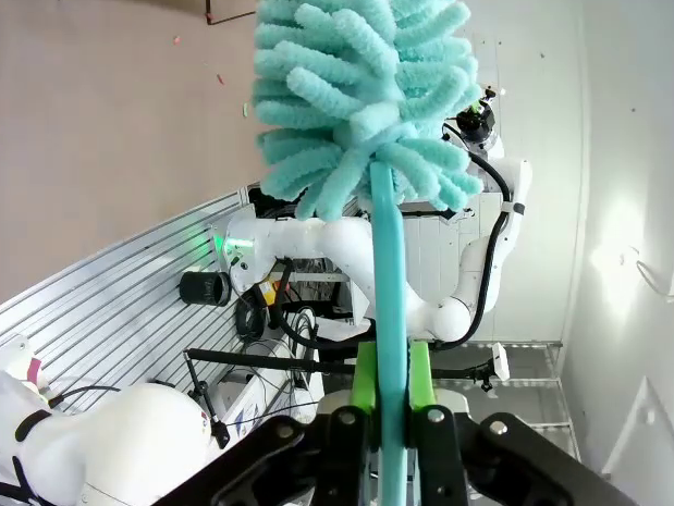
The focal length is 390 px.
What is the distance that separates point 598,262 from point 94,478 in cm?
342.4

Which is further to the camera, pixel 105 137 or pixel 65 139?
pixel 105 137

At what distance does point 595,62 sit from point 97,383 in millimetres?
3660

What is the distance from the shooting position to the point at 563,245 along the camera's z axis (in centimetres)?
313.6

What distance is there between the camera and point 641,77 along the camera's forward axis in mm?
1820

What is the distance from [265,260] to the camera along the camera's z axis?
1015 mm

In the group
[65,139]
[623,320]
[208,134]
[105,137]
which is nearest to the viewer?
[65,139]

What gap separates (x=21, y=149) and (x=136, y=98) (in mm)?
222

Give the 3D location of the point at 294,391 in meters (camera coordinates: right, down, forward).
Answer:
(-0.139, 0.450, 1.230)

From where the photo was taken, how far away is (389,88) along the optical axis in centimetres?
11.7

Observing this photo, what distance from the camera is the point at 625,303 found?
7.315 ft

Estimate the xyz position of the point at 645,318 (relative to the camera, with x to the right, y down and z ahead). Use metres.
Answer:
(1.946, 0.403, 1.933)

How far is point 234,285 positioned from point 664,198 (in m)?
2.333

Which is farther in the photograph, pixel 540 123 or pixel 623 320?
pixel 540 123

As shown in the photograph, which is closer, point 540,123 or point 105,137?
point 105,137

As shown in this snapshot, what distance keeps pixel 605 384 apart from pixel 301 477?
3217 millimetres

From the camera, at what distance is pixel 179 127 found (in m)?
0.632

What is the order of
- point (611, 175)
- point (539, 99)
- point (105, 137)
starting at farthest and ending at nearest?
1. point (539, 99)
2. point (611, 175)
3. point (105, 137)

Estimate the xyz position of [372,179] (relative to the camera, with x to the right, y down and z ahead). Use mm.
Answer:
(11, -23, 121)

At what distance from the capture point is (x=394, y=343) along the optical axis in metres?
0.118

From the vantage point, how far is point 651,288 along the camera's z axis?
74.05 inches

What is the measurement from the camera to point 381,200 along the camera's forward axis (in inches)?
4.72

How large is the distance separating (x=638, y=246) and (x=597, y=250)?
0.716m
